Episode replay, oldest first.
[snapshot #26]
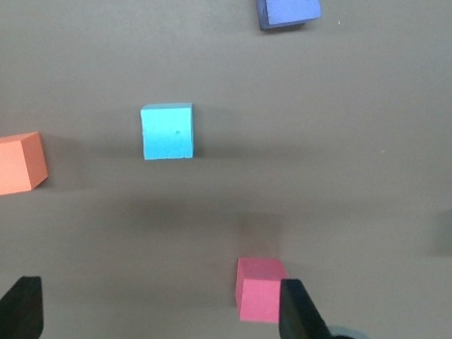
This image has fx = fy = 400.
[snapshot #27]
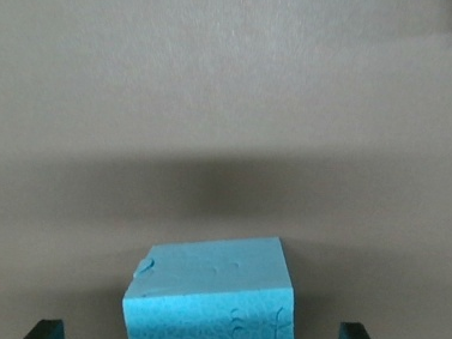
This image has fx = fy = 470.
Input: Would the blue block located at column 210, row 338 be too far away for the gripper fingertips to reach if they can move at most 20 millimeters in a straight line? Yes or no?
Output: no
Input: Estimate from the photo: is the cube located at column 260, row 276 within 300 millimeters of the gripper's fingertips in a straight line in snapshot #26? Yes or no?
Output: no
